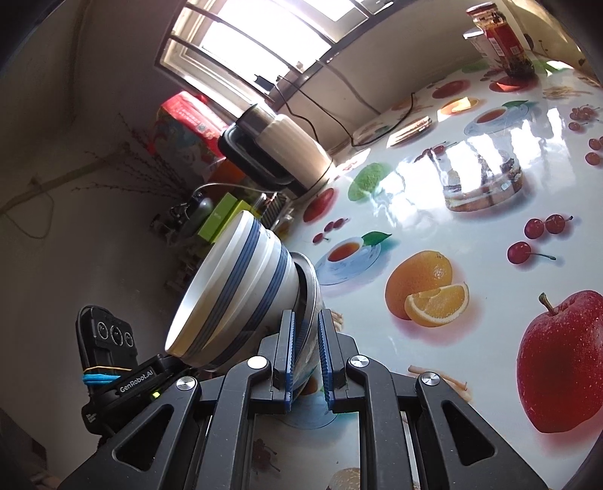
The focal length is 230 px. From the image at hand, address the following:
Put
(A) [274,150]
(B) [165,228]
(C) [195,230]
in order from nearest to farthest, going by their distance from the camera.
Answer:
(A) [274,150]
(C) [195,230]
(B) [165,228]

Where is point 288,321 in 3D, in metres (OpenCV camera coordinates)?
(-0.006, 0.031, 0.108)

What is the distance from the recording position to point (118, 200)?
0.857 m

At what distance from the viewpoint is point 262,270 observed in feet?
0.391

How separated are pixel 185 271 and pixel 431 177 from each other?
1.095 m

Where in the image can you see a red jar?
[505, 42]

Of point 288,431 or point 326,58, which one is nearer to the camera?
point 288,431

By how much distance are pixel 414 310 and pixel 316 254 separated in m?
0.190

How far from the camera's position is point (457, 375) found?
0.108 meters

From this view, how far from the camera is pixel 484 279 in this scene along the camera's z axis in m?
0.128

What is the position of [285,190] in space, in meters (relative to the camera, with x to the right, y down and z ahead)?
(-0.036, -0.152, 0.519)

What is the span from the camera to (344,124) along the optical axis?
0.595 meters

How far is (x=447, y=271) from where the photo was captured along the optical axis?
158 mm

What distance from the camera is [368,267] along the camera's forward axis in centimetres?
23.6

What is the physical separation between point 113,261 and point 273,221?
33.62 inches

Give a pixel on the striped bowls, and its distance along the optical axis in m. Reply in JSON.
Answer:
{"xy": [241, 287], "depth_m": 0.110}

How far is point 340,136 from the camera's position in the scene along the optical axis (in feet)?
2.026

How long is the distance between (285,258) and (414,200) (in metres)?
0.178
